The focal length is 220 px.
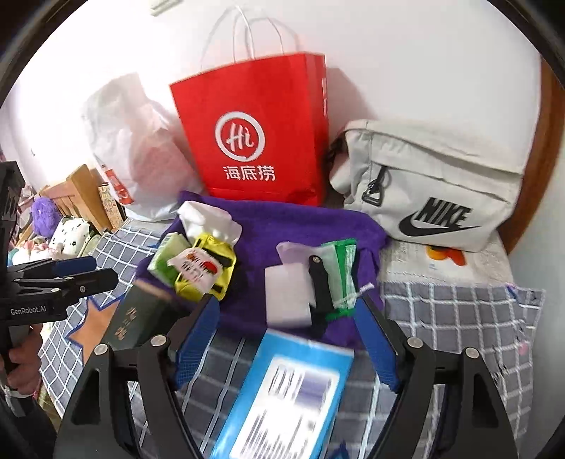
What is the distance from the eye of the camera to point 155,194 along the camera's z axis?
0.359m

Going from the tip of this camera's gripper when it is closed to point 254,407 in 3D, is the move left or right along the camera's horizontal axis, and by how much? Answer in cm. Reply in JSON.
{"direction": "left", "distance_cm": 3.0}

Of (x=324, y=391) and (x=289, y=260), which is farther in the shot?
(x=289, y=260)

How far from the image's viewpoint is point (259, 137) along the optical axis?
0.293 meters

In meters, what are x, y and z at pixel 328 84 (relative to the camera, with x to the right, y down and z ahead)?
(0.072, -0.272, 0.303)

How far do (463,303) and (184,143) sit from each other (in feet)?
2.084

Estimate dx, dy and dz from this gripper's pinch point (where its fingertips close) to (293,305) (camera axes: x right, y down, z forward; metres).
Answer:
(0.006, 0.037, 0.108)

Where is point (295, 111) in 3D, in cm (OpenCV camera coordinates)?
(1.0, -17.0, 25.3)

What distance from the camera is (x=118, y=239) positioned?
15.83 inches

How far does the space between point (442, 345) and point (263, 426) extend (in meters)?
0.232

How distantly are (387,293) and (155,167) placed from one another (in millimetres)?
440

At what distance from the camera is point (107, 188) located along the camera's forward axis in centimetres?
63.3

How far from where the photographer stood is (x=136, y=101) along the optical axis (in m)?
0.247

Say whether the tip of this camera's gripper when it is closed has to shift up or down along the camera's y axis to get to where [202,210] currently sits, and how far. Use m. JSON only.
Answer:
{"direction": "up", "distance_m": 0.081}

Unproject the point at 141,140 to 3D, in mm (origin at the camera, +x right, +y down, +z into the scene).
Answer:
(-260, -178, 294)

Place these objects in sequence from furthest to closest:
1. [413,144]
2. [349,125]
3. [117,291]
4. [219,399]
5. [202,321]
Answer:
[117,291] → [349,125] → [413,144] → [219,399] → [202,321]

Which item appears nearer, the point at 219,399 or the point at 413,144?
the point at 219,399

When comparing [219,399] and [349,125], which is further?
[349,125]

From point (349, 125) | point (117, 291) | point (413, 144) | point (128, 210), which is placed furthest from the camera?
point (128, 210)

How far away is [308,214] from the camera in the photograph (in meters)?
0.353

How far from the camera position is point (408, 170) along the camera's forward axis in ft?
0.841

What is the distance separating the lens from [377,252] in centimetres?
27.8

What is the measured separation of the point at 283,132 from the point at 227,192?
0.169 m

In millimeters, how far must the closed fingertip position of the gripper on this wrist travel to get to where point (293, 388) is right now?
96

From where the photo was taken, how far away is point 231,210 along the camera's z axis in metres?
0.394

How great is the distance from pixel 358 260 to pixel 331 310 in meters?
0.079

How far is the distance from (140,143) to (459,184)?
0.522 m
